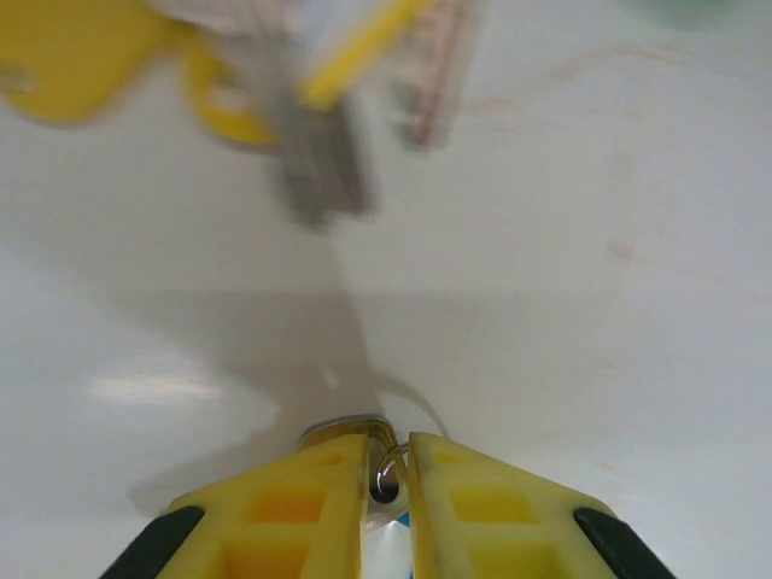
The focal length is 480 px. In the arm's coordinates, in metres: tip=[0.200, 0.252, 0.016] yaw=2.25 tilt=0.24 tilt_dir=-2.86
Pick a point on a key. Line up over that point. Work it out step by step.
Key: pixel (384, 477)
Spot straight below the gripper: (390, 458)
Gap right in the image: about -0.002 m
Gap up in the image: about -0.002 m
Image right, in the arm's axes = (cos(yaw), sin(yaw)) = (cos(2.25), sin(2.25)) = (-0.628, 0.778)
Image up, in the arm's axes = (-sin(yaw), cos(yaw)) = (-0.778, -0.628)
Move = gap right * image right + gap up * image up = -0.002 * (-0.628, 0.778) + (-0.002) * (-0.778, -0.628) = (0.003, 0.000) m
New position = tip + move = (0.200, 0.252) + (0.003, 0.000) = (0.203, 0.252) m
Length of the move = sqrt(0.003^2 + 0.000^2) = 0.003 m
Lined up before moving (within 0.02 m)? 0.003 < 0.02, so yes
